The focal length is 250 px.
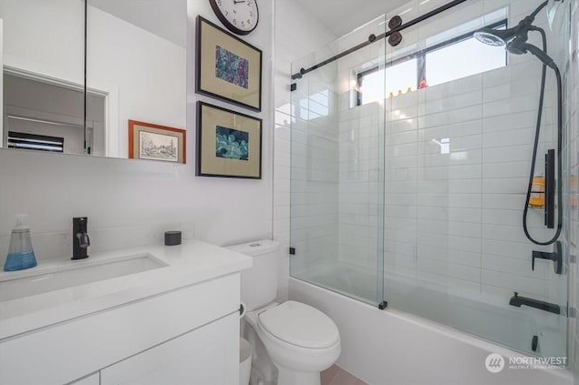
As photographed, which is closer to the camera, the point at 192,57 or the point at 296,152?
the point at 192,57

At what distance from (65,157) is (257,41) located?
54.6 inches

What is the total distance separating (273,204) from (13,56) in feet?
4.66

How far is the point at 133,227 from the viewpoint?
1139 mm

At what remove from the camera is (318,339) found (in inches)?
45.6

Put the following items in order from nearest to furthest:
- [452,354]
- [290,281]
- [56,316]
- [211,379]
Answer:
[56,316] < [211,379] < [452,354] < [290,281]

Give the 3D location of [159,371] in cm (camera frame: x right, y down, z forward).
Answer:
(-39, 54, 74)

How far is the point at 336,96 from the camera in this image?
2.20 metres

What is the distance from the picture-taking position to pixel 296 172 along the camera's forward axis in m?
2.04

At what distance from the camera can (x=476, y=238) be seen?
5.55ft

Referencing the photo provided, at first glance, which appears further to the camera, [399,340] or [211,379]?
[399,340]

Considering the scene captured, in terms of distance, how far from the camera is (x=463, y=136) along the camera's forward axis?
1729 millimetres

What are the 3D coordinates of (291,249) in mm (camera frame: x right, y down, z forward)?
(14, 453, 1948)

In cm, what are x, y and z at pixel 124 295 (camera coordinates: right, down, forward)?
(-44, 27, 65)

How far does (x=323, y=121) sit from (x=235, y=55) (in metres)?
0.91

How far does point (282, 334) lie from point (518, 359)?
1.01m

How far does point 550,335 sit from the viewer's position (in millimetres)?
1166

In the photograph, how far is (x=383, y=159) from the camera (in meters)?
1.89

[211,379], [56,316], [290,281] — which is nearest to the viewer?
[56,316]

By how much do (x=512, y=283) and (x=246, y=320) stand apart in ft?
5.42

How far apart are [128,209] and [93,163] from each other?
0.78 feet

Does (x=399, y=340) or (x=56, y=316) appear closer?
(x=56, y=316)

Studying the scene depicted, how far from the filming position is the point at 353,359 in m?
1.51
